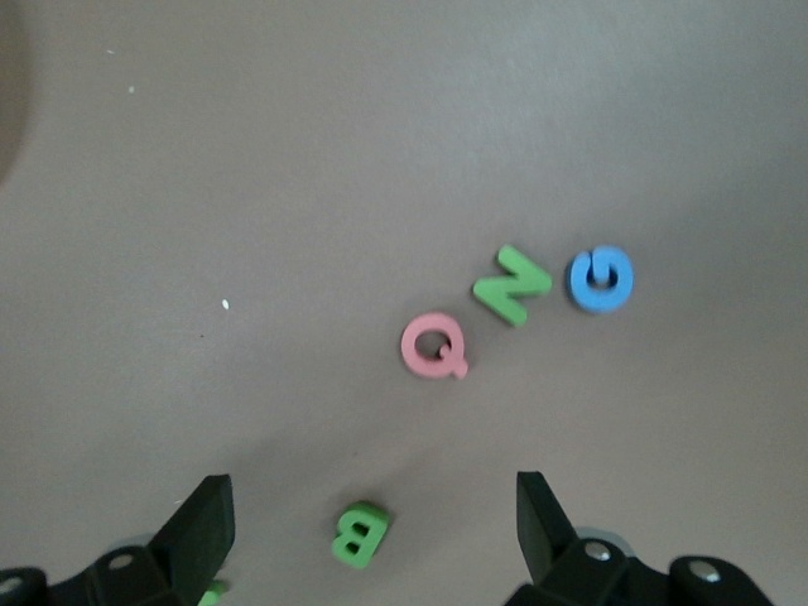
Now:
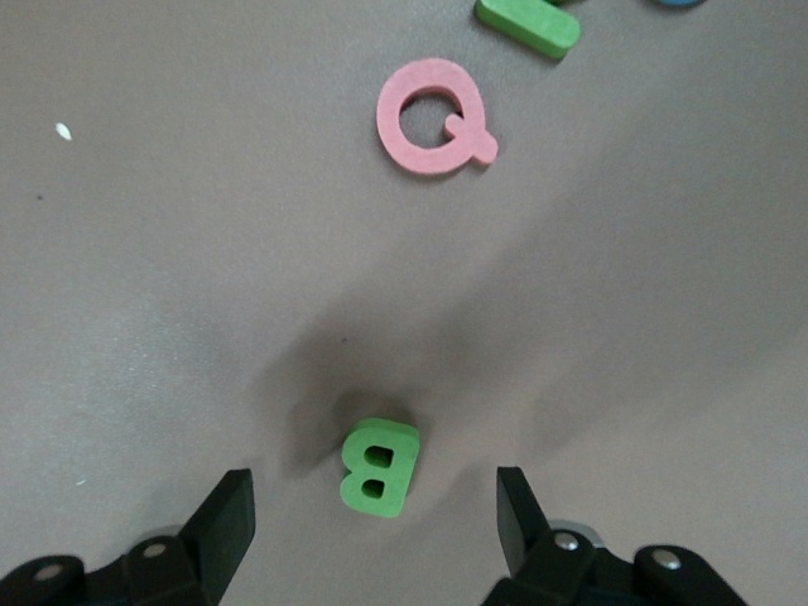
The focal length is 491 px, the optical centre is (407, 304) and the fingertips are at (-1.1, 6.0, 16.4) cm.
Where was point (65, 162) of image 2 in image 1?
[220, 322]
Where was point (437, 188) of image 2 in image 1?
[429, 385]
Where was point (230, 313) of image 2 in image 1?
[287, 431]
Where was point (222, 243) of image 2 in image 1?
[294, 391]
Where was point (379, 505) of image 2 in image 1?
[353, 559]
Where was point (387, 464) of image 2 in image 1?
[364, 535]
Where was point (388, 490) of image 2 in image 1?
[361, 551]
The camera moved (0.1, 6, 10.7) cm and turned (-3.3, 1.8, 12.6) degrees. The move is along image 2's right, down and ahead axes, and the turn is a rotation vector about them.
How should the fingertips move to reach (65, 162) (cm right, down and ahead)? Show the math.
Match in image 1: (220, 322)
Lens distortion: small
Corrected for the turn = (220, 322) rotated by (3.3, -1.8, -12.6) degrees = (208, 336)
Parallax in y = 336 − 162 = 174 px
Pixels from centre = 336 − 304 = 32 px
Depth = (focal length × move down − pixels from centre × move ahead) / parallax = (491 × 6 − 32 × 10.7) / 174 = (2946 − 342.4) / 174 = 2603.6 / 174 = 15.0 cm
Right of the camera ≈ -10.6 cm
Down from the camera ≈ -4.4 cm
From the fingertips = (right, down, depth) − fingertips = (-10.6, -4.4, 15.0) − (-1.1, 6.0, 16.4) = (-9.5, -10.4, -1.4) cm
If I closed now, would that point be between the fingertips? no
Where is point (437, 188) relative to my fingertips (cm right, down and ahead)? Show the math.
Match in image 1: (429, 385)
Lens distortion: small
Corrected for the turn = (429, 385) rotated by (3.3, -1.8, -12.6) degrees = (427, 351)
Parallax in y = 351 − 188 = 163 px
Pixels from centre = 351 − 304 = 47 px
Depth = (focal length × move down − pixels from centre × move ahead) / parallax = (491 × 6 − 47 × 10.7) / 163 = (2946 − 502.9) / 163 = 2443.1 / 163 = 15.0 cm
Right of the camera = (x − centre x) × depth / focal length = (437 − 407) × 15.0 / 491 = 0.9 cm
Down from the camera = (y − centre y) × depth / focal length = (188 − 304) × 15.0 / 491 = -3.5 cm
From the fingertips = (right, down, depth) − fingertips = (0.9, -3.5, 15.0) − (-1.1, 6.0, 16.4) = (2.0, -9.5, -1.4) cm
If I closed now, would that point be between the fingertips? no
